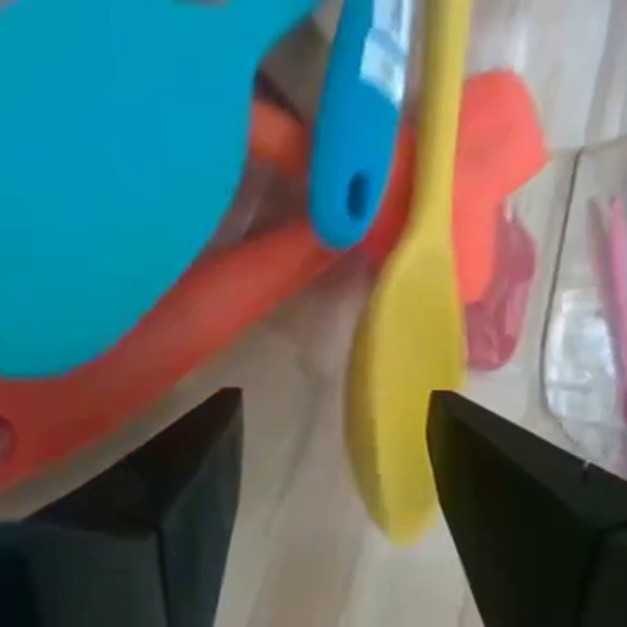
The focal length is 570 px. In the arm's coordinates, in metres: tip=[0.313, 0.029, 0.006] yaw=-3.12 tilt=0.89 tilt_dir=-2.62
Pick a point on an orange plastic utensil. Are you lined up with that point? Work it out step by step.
Orange plastic utensil: pixel (49, 415)
Where the gripper would land if lowered straight down: (342, 415)
Error right in the picture ≈ -0.049 m
Error up in the picture ≈ 0.004 m
Picture right, in the arm's axes = (cos(yaw), sin(yaw)) = (cos(-3.12), sin(-3.12)) = (-1.000, -0.022)
Picture up, in the arm's axes = (-sin(yaw), cos(yaw)) = (0.022, -1.000)
Move = error right · picture right + error up · picture up = -0.049 · (-1.000, -0.022) + 0.004 · (0.022, -1.000) = (0.049, -0.003) m
Goal = tip + move = (0.313, 0.029) + (0.049, -0.003) = (0.362, 0.026) m
Distance to move = √(0.049² + (-0.003)²) = 0.049 m
Lined up (within 0.02 m)? 0.049 ≥ 0.02, so no
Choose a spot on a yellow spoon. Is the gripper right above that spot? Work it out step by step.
Yellow spoon: pixel (410, 345)
Where the gripper would land if lowered straight down: (342, 415)
Error right in the picture ≈ 0.009 m
Error up in the picture ≈ 0.014 m
Picture right, in the arm's axes = (cos(yaw), sin(yaw)) = (cos(-3.12), sin(-3.12)) = (-1.000, -0.022)
Picture up, in the arm's axes = (-sin(yaw), cos(yaw)) = (0.022, -1.000)
Move = error right · picture right + error up · picture up = 0.009 · (-1.000, -0.022) + 0.014 · (0.022, -1.000) = (-0.009, -0.014) m
Goal = tip + move = (0.313, 0.029) + (-0.009, -0.014) = (0.304, 0.015) m
Distance to move = √((-0.009)² + (-0.014)²) = 0.017 m
Lined up (within 0.02 m)? 0.017 < 0.02, so yes
